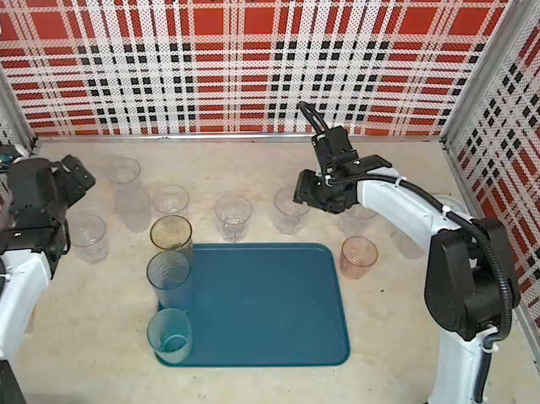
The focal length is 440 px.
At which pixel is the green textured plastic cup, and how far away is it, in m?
(170, 333), 0.871 m
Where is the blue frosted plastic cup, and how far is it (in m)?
(169, 271), 0.893 m
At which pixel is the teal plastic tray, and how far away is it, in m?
(287, 307), 0.916 m
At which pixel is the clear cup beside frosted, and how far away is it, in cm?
(167, 198), 106.9 cm
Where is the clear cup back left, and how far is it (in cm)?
(123, 171), 112.0 cm
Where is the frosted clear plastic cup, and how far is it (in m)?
(132, 202), 0.990 m
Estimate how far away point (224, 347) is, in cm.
85.6
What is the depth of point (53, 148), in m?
1.22
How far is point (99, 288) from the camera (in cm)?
96.1
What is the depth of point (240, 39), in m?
1.05
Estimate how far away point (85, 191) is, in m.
0.78
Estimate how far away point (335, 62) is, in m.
1.11
